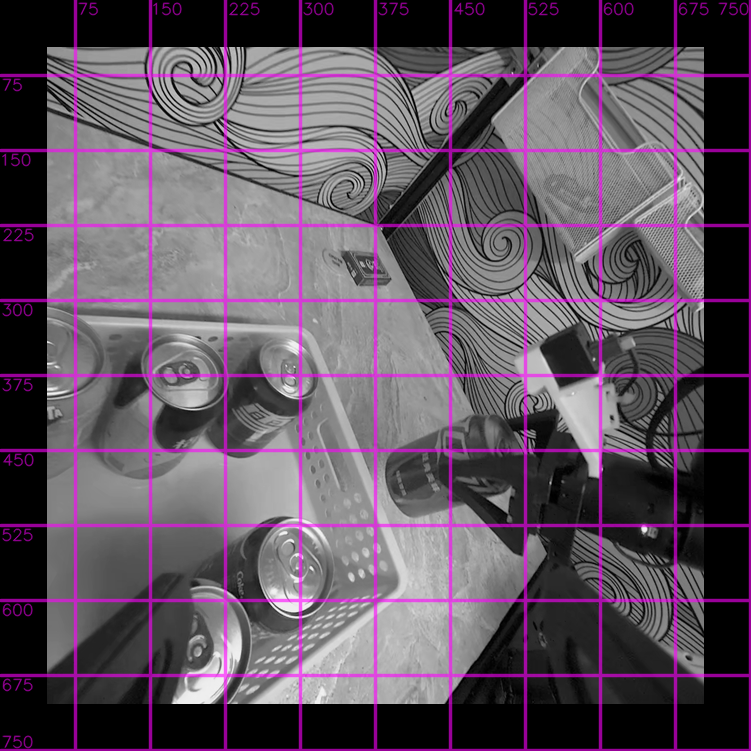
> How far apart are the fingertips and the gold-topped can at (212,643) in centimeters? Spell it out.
thirteen centimetres
